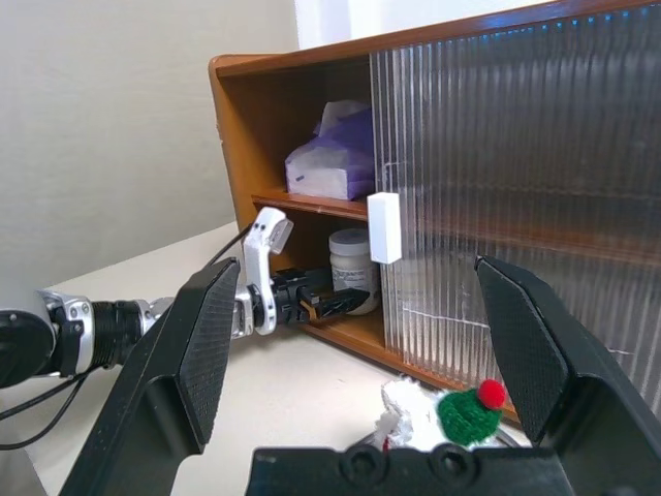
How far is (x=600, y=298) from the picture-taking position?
253mm

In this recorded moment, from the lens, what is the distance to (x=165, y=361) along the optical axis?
71 millimetres

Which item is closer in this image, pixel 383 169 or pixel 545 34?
pixel 545 34

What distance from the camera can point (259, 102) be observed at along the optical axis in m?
0.455

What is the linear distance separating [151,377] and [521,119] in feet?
0.840

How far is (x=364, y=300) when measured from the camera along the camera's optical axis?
0.435m

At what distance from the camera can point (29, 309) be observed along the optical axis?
0.904 feet

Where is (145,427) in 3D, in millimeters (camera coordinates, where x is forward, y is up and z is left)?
(66, -29, 29)

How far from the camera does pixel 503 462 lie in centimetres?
6.0

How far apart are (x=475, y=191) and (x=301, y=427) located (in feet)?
0.770

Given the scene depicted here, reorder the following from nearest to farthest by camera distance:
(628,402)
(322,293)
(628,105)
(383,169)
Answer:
(628,402) → (628,105) → (383,169) → (322,293)

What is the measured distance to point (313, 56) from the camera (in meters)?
0.326

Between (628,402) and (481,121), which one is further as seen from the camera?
(481,121)

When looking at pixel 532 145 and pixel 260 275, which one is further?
pixel 260 275

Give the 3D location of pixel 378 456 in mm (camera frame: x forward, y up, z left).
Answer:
(63, -32, -8)

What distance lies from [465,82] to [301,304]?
26.3 centimetres

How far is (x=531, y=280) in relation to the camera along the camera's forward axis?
9.0 centimetres

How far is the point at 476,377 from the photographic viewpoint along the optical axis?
332 mm

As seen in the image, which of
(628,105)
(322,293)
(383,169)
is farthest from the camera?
(322,293)

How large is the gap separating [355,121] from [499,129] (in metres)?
0.182

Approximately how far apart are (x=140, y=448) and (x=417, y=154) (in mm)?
275

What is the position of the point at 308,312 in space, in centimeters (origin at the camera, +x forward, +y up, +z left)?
(42.8, -6.9, 1.8)

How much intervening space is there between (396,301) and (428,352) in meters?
0.052
